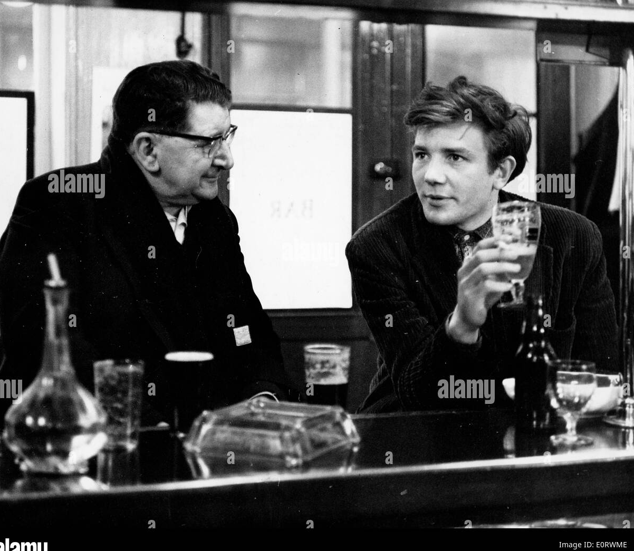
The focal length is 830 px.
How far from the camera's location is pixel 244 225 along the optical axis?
3598 millimetres

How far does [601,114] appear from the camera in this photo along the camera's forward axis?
4.06 m

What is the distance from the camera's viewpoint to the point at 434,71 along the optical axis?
388cm

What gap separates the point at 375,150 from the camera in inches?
147

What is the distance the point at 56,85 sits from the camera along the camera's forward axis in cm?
360

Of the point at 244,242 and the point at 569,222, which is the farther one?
the point at 244,242

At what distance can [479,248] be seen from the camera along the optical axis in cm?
157

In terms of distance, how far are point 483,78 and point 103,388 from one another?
3174 mm

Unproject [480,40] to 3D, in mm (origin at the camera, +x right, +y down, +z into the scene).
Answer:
(784, -1124, 3995)

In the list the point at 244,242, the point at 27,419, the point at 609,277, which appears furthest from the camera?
the point at 609,277

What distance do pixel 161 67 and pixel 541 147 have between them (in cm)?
225

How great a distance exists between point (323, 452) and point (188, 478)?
22 centimetres

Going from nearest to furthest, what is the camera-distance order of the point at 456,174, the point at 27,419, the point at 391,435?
the point at 27,419 → the point at 391,435 → the point at 456,174

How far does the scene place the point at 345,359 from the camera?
3229 mm

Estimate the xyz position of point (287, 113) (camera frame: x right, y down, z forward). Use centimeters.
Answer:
(-13, -72, 366)

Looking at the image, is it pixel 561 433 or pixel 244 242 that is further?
pixel 244 242

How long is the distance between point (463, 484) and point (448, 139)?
3.78 feet

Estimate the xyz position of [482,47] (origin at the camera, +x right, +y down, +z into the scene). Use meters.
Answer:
(0.80, -1.10, 4.00)

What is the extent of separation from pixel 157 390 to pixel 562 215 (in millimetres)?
1203

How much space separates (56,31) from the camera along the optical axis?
360 centimetres

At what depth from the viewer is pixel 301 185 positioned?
366 cm

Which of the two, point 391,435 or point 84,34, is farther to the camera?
point 84,34

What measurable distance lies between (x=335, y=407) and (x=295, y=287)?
2.34 m
